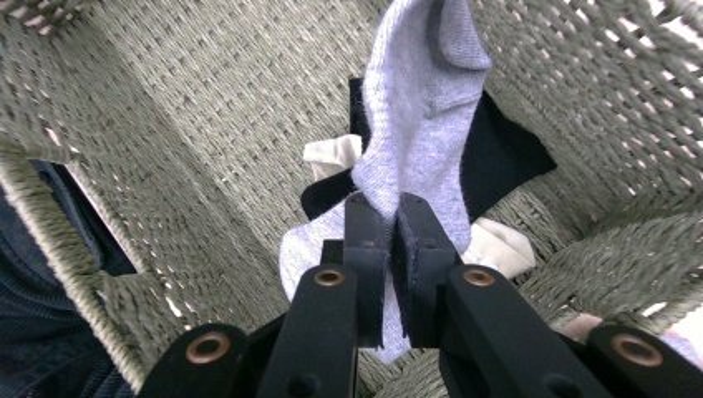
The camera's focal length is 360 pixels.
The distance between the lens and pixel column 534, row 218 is 24.0 centimetres.
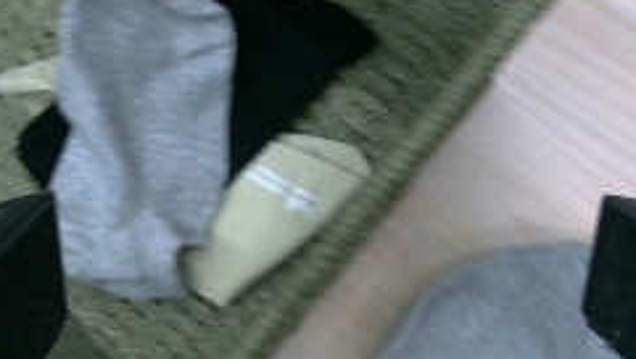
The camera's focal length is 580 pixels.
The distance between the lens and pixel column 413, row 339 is 25.7 centimetres.
